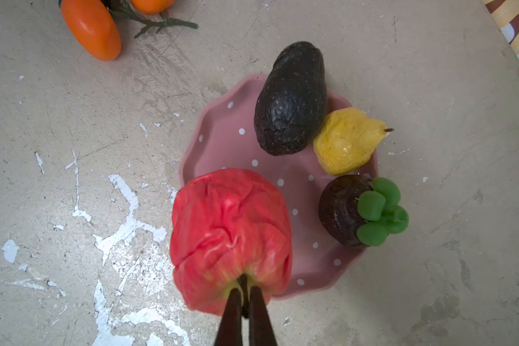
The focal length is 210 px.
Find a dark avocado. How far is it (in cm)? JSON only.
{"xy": [290, 111], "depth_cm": 15.2}
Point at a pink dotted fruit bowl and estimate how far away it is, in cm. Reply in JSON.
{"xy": [224, 144], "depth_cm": 19.6}
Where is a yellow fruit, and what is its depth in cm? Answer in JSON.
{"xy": [351, 134], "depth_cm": 16.5}
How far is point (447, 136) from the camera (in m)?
0.257
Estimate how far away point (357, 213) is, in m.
0.161
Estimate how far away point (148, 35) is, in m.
0.195
